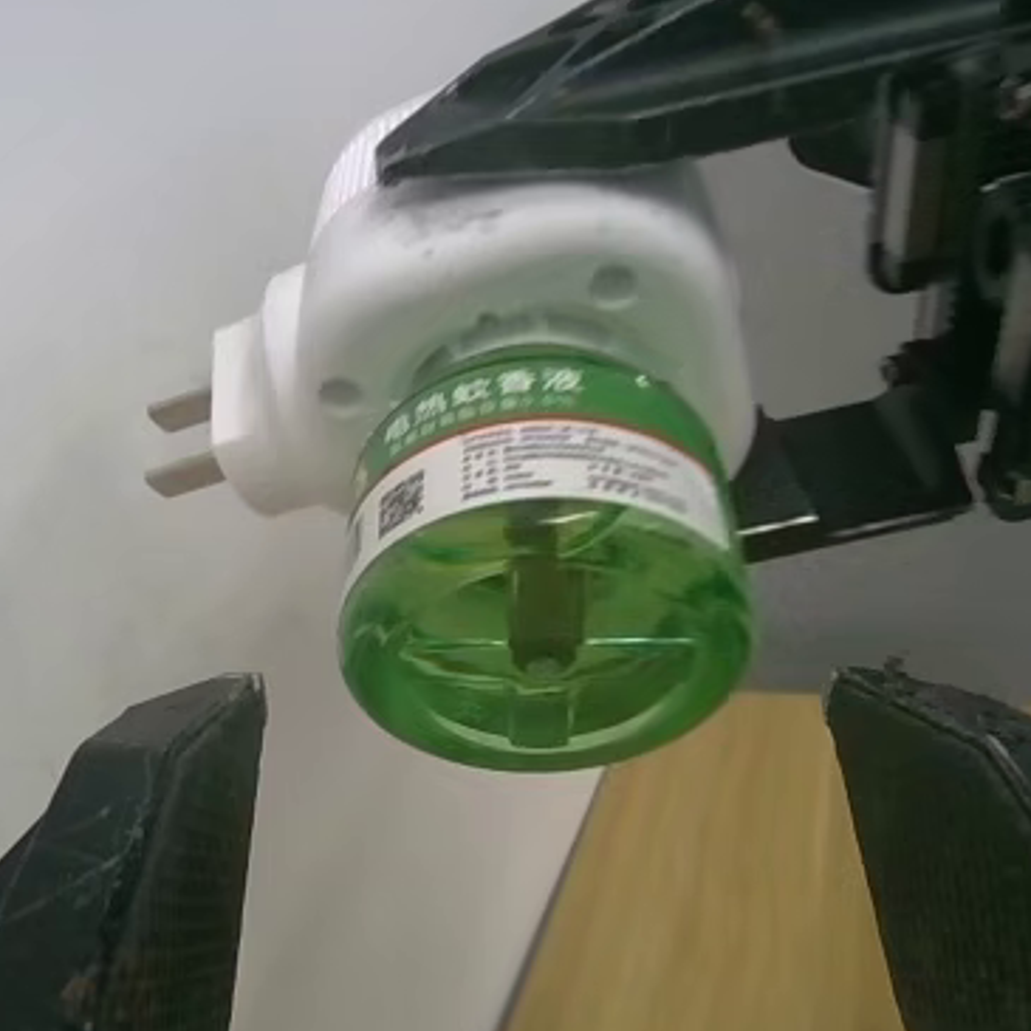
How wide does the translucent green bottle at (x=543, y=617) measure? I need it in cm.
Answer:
3.6
